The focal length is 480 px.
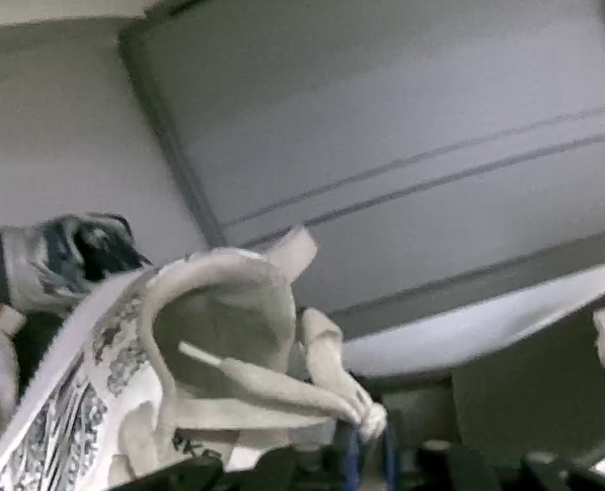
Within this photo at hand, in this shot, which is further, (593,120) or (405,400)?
(405,400)

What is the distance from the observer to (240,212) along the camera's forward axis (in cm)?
90.3

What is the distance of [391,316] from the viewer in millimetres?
948

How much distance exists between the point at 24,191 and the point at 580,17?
0.89 metres

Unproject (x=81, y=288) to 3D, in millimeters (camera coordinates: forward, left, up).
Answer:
(424, 214, -35)

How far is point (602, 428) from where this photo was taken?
567 mm

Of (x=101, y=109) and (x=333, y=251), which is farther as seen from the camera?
(x=333, y=251)

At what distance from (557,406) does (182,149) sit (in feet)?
2.63

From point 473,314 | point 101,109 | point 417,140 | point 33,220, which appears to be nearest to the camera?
point 33,220

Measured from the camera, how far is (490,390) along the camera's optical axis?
0.83m

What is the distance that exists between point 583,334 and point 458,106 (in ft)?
1.57

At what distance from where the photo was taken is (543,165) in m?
0.80

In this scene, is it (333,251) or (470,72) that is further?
(333,251)

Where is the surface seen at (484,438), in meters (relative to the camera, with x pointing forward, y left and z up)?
(0.731, -0.311, -0.330)

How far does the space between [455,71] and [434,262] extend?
36.8 cm

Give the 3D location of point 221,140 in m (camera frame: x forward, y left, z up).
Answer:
(0.848, 0.149, 0.193)

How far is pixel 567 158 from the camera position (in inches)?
30.76

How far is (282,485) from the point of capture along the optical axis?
7.9cm

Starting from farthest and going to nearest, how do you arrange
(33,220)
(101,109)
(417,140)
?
1. (417,140)
2. (101,109)
3. (33,220)

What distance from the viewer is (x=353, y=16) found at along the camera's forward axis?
736mm

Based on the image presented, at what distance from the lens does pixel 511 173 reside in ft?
2.66

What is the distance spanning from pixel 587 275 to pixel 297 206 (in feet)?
1.99

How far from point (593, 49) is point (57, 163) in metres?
0.87
